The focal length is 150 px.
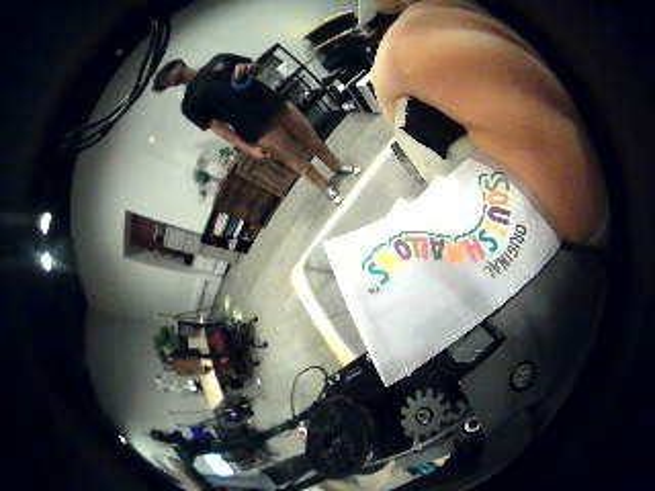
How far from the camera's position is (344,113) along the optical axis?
1.939 metres

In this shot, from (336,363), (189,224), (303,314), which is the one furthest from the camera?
(189,224)

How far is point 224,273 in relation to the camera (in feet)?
9.647

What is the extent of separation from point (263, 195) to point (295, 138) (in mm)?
1129

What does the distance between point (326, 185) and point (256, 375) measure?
2617mm

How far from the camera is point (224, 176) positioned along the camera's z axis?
175.2cm

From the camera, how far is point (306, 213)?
1.833m

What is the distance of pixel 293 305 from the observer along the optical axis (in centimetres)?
155.3

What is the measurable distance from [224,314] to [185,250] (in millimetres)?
1496

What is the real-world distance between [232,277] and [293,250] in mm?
1833

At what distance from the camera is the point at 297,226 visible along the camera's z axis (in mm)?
1861

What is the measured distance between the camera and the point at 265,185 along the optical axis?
188.6 cm

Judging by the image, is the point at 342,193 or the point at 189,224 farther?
the point at 189,224

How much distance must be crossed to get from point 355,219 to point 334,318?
0.176 metres

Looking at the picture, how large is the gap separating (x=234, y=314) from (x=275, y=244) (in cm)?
152.6

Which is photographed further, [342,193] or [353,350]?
[342,193]

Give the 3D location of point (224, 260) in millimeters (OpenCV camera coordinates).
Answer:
(-1834, 352, 2502)

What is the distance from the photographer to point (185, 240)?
6.079 feet

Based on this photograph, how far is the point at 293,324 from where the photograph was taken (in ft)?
4.860

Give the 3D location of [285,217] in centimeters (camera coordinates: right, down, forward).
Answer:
(-54.3, -32.5, 208.3)

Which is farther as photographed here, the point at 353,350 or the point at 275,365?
the point at 275,365

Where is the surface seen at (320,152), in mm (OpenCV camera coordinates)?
(-44, -827, 1316)

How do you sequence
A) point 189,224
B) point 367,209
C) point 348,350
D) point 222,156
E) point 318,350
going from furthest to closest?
1. point 189,224
2. point 222,156
3. point 318,350
4. point 367,209
5. point 348,350
